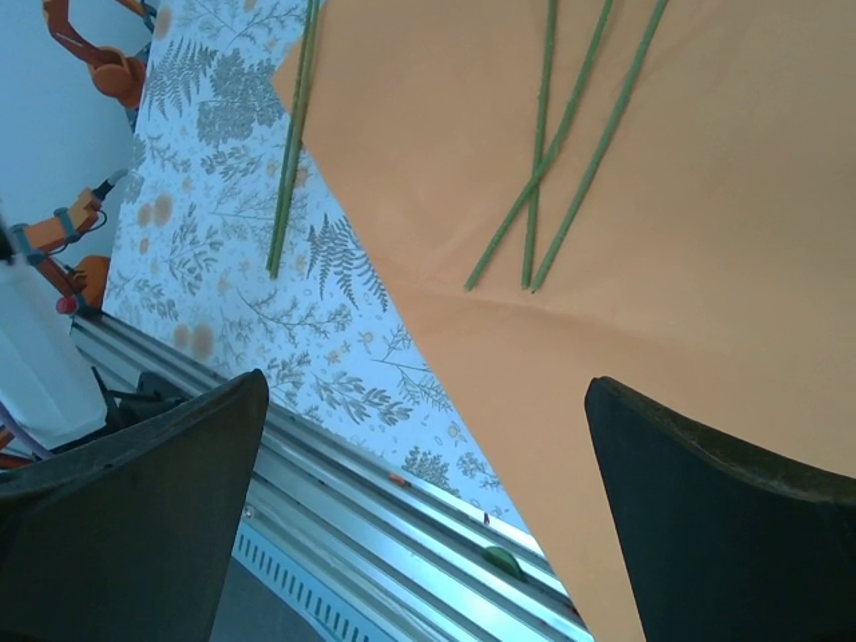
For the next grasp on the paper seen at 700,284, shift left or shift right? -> Right, that's it.
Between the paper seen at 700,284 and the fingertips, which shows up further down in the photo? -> The fingertips are further down in the photo.
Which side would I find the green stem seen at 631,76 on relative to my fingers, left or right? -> Right.
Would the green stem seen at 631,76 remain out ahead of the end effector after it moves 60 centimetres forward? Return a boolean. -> False
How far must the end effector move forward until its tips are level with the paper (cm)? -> Close to 12.7 centimetres.
